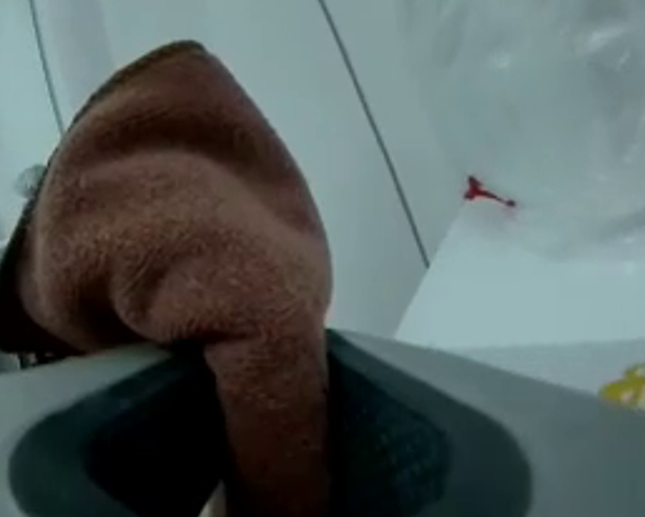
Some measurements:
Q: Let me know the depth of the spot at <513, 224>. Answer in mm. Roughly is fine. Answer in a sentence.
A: From where the picture was taken, the spot at <513, 224> is about 270 mm away.
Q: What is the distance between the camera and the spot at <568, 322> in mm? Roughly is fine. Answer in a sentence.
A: The estimated depth of the spot at <568, 322> from the camera is 186 mm.
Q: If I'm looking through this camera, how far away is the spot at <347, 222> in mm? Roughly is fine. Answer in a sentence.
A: The spot at <347, 222> has a depth from the camera of 598 mm.
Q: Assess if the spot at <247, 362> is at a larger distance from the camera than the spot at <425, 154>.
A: nope
